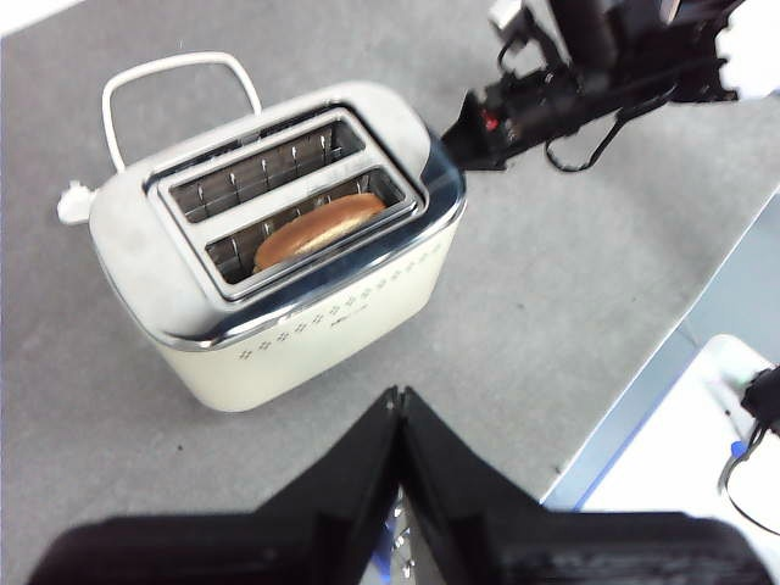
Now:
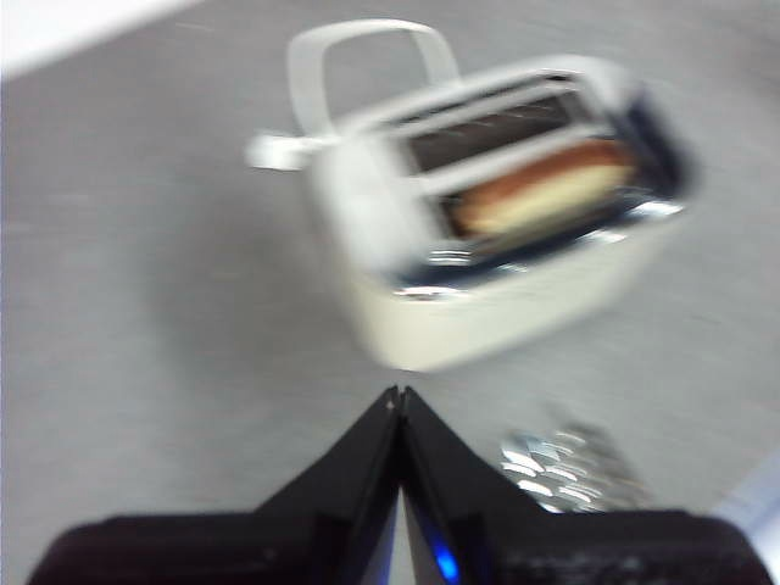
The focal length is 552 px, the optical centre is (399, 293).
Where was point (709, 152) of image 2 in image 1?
hidden
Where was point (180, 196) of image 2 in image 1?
out of view
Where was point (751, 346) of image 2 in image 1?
[560, 324]
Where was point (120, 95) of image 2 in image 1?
out of view
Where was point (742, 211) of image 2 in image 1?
[540, 201]
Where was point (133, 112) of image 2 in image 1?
out of view
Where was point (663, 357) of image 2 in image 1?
[485, 349]
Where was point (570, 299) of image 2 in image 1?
[381, 313]
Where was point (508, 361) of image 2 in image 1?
[342, 380]
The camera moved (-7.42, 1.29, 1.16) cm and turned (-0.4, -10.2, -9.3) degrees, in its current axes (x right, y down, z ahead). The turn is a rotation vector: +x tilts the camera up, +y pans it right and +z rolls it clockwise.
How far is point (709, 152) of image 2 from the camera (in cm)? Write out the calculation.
Match in image 1: hidden, so can't triangulate
Depth by eye ≈ 62.0 cm
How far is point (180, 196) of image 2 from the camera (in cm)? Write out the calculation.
Match in image 1: out of view, so can't triangulate
Depth by eye ≈ 57.7 cm
